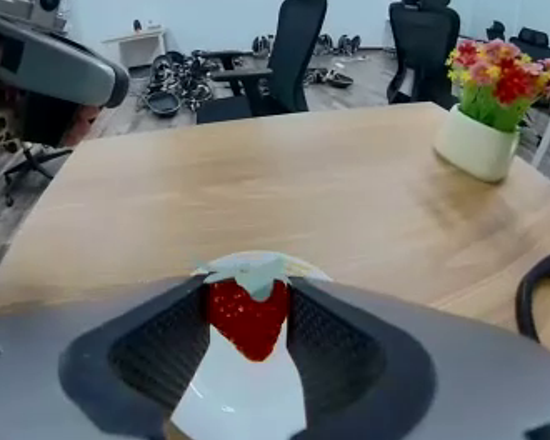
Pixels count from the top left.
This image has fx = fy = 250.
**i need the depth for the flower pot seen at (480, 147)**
29.5 cm

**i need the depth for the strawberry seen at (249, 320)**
10.1 cm

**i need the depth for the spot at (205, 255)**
24.4 cm

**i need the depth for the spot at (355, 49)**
440.1 cm

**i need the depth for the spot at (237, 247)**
25.2 cm

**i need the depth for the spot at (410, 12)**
94.3 cm

